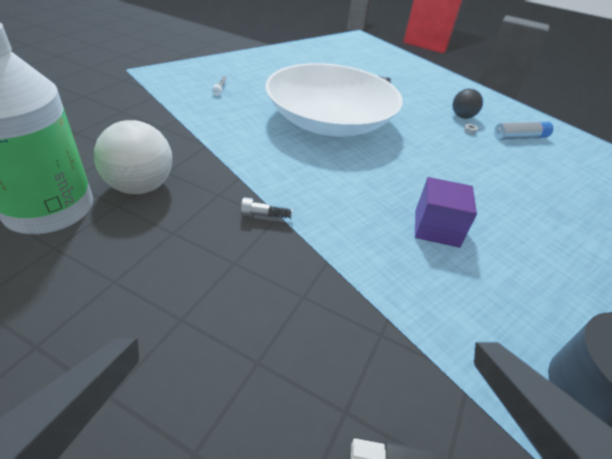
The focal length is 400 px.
Question: How far does the bowl seen at (333, 98) sit from the bolt seen at (263, 209)? Round it. Reply in plain English.
Answer: Straight-line distance, the bolt seen at (263, 209) to the bowl seen at (333, 98): 23 centimeters.

Question: the depth at the bolt seen at (263, 209)? Round it. Use a full sentence.
Answer: The estimated depth of the bolt seen at (263, 209) from the camera is 31 centimeters.

Question: camera distance: the bowl seen at (333, 98) less than the ball seen at (133, 157)? Answer yes or no.
Answer: no

Question: the nut seen at (470, 129) or the cube seen at (445, 212) nearer to camera
Use a full sentence.
Answer: In the depth comparison of the nut seen at (470, 129) and the cube seen at (445, 212), the closer one is the cube.

Question: Is the spot at pixel (535, 97) less than 430 centimeters away from where the picture was taken? Answer yes or no.
Answer: yes

Question: Tell me how far it is between the spot at pixel (61, 213) and the cube seen at (445, 212). Round it. Use a full sentence.
Answer: The actual distance between the spot at pixel (61, 213) and the cube seen at (445, 212) is close to 28 centimeters.

